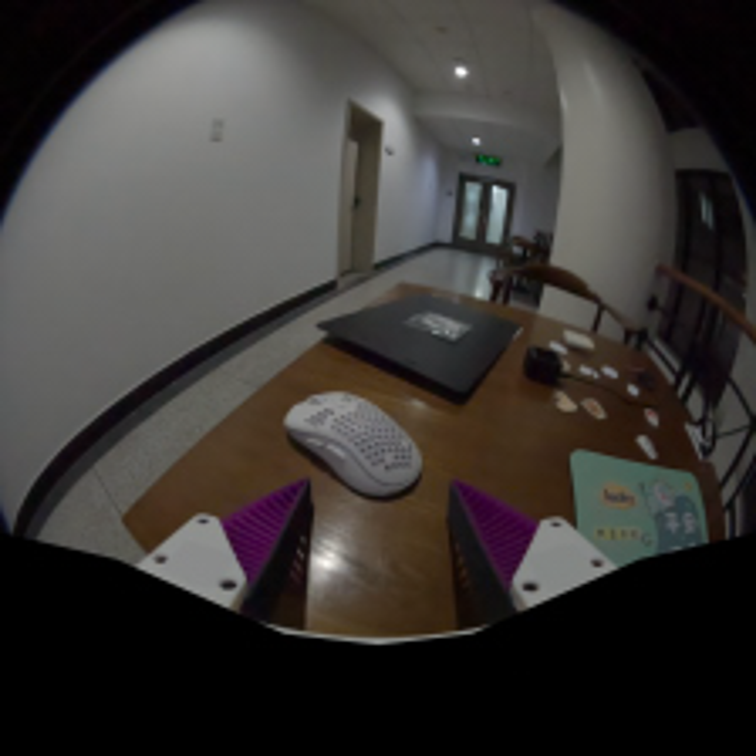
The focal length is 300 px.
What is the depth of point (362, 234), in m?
3.44
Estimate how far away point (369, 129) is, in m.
2.60
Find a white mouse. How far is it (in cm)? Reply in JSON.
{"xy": [349, 433], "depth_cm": 21.3}
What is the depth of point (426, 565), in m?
0.16
